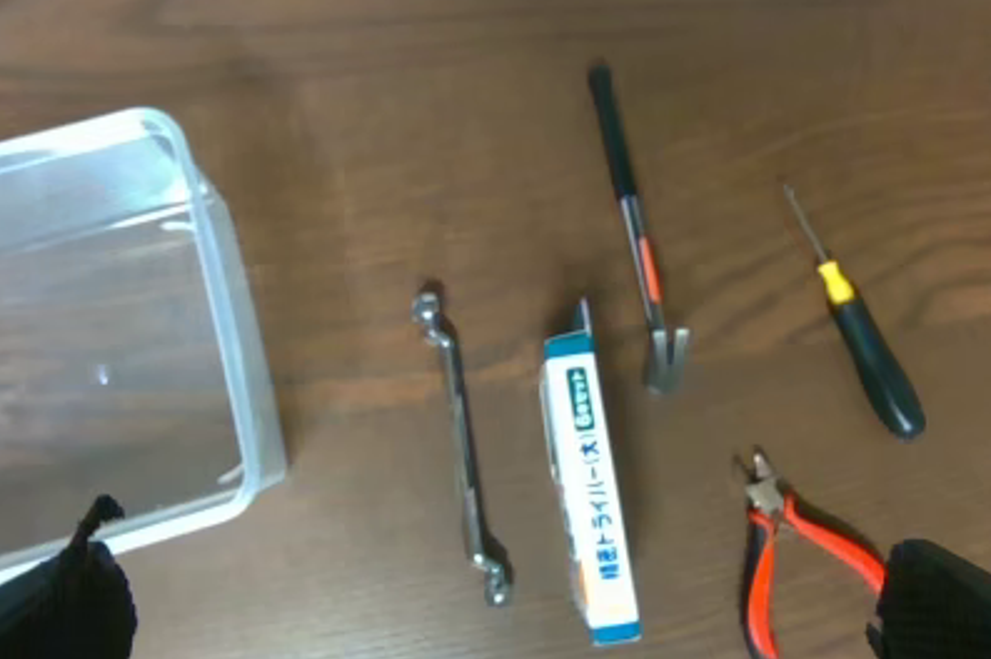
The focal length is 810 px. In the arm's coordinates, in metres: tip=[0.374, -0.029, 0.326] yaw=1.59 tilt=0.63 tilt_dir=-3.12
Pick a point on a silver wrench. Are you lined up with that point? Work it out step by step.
Silver wrench: pixel (430, 305)
Spot straight below the gripper: (498, 507)
Error right in the picture ~ -0.037 m
Error up in the picture ~ 0.106 m
Picture right, in the arm's axes = (cos(yaw), sin(yaw)) = (cos(1.59), sin(1.59)) = (-0.019, 1.000)
Picture up, in the arm's axes = (-sin(yaw), cos(yaw)) = (-1.000, -0.019)
Move = error right * picture right + error up * picture up = -0.037 * (-0.019, 1.000) + 0.106 * (-1.000, -0.019) = (-0.105, -0.039) m
Goal = tip + move = (0.374, -0.029) + (-0.105, -0.039) = (0.269, -0.068) m
Distance to move = sqrt((-0.105)**2 + (-0.039)**2) = 0.112 m
Lined up (within 0.02 m)? 0.112 >= 0.02, so no
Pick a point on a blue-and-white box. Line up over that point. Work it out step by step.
Blue-and-white box: pixel (572, 400)
Spot straight below the gripper: (498, 507)
Error right in the picture ~ 0.032 m
Error up in the picture ~ 0.049 m
Picture right, in the arm's axes = (cos(yaw), sin(yaw)) = (cos(1.59), sin(1.59)) = (-0.019, 1.000)
Picture up, in the arm's axes = (-sin(yaw), cos(yaw)) = (-1.000, -0.019)
Move = error right * picture right + error up * picture up = 0.032 * (-0.019, 1.000) + 0.049 * (-1.000, -0.019) = (-0.050, 0.031) m
Goal = tip + move = (0.374, -0.029) + (-0.050, 0.031) = (0.324, 0.002) m
Distance to move = sqrt((-0.050)**2 + 0.031**2) = 0.059 m
Lined up before the move (within 0.02 m)? 0.059 >= 0.02, so no
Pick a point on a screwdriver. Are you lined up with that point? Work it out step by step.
Screwdriver: pixel (884, 378)
Spot straight below the gripper: (498, 507)
Error right in the picture ~ 0.199 m
Error up in the picture ~ 0.068 m
Picture right, in the arm's axes = (cos(yaw), sin(yaw)) = (cos(1.59), sin(1.59)) = (-0.019, 1.000)
Picture up, in the arm's axes = (-sin(yaw), cos(yaw)) = (-1.000, -0.019)
Move = error right * picture right + error up * picture up = 0.199 * (-0.019, 1.000) + 0.068 * (-1.000, -0.019) = (-0.072, 0.198) m
Goal = tip + move = (0.374, -0.029) + (-0.072, 0.198) = (0.302, 0.169) m
Distance to move = sqrt((-0.072)**2 + 0.198**2) = 0.211 m
Lined up (within 0.02 m)? 0.211 >= 0.02, so no
